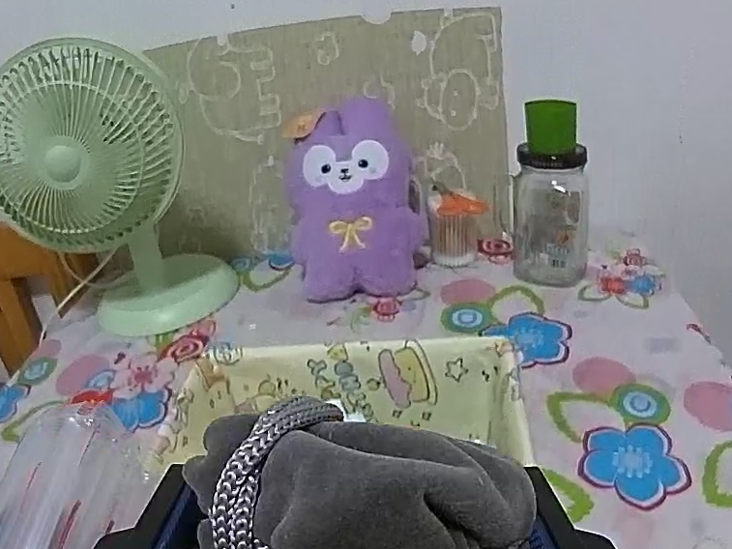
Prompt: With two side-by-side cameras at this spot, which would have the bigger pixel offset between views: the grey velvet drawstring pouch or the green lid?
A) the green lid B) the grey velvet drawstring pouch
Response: B)

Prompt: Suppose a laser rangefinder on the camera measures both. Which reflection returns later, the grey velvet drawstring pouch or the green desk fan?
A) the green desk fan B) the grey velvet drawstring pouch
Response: A)

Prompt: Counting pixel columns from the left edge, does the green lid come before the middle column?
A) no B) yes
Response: A)

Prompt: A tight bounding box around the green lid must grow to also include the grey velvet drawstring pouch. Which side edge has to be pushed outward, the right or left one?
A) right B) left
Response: B)

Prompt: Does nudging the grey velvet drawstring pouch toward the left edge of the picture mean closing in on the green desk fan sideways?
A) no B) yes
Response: B)

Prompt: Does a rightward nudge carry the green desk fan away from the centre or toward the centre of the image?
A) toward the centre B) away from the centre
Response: A)

